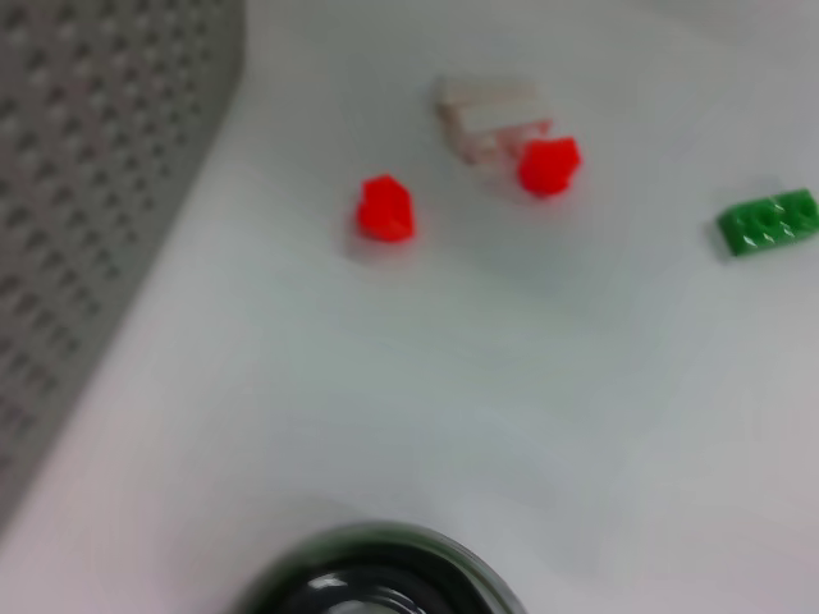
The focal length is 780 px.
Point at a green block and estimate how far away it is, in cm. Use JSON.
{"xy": [777, 220], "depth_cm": 26.0}
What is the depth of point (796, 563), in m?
0.23
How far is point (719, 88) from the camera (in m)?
0.28
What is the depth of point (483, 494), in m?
0.23
